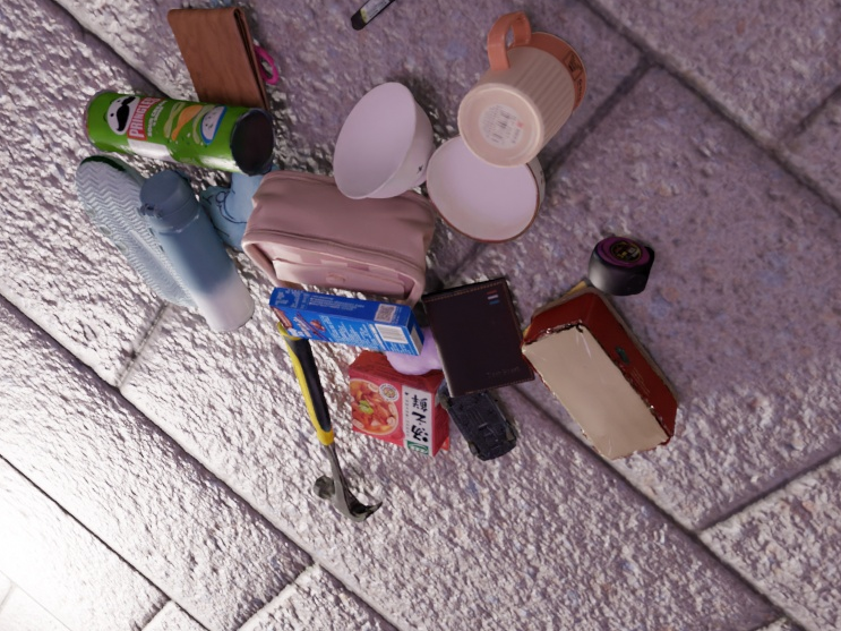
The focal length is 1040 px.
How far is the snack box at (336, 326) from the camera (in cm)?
112.7
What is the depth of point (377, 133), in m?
0.98
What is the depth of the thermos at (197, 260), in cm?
120.1
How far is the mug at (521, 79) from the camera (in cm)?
89.3
